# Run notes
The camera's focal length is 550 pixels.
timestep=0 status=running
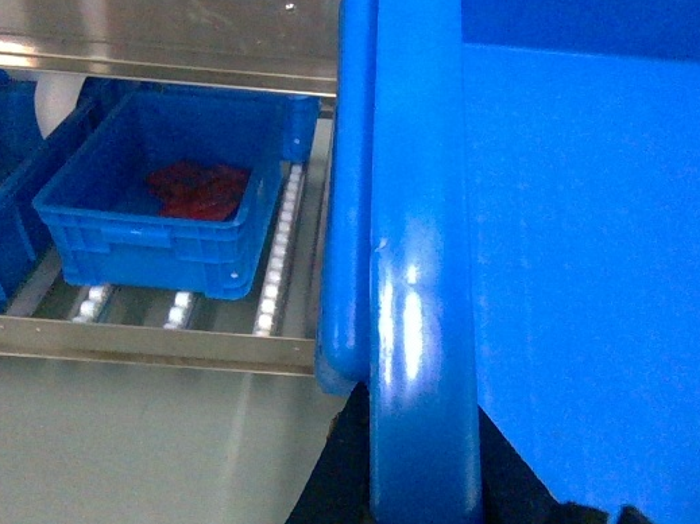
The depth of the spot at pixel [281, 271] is 39.5 inches.
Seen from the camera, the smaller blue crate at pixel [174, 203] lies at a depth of 42.0 inches.
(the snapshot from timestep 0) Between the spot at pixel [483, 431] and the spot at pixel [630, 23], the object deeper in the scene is the spot at pixel [630, 23].
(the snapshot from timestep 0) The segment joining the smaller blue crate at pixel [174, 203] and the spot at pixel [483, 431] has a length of 41.9 inches.
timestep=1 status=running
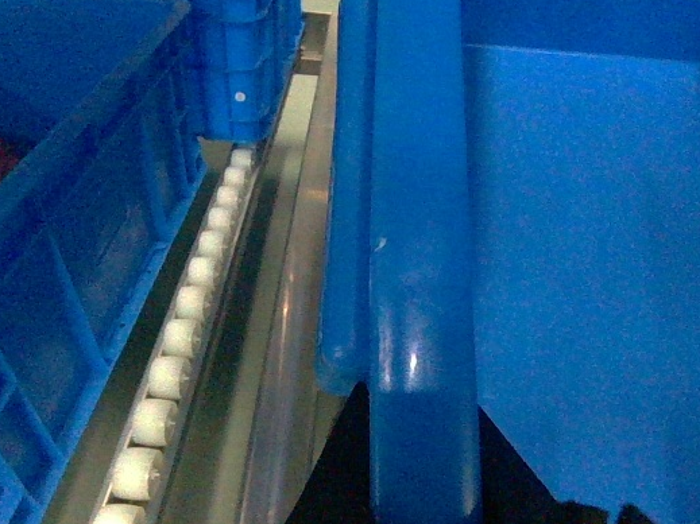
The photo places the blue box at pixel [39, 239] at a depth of 10.8 inches.
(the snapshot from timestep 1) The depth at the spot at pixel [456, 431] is 2.8 inches.
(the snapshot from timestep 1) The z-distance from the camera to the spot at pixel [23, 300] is 10.6 inches.
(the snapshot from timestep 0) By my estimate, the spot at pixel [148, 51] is 19.0 inches from the camera.
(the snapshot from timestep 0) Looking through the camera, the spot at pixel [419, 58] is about 3.6 inches away.
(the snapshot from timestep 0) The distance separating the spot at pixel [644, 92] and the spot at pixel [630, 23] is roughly 1.4 inches.
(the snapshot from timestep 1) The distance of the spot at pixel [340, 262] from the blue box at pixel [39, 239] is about 9.3 inches.
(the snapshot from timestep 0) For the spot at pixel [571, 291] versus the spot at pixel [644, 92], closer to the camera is the spot at pixel [571, 291].
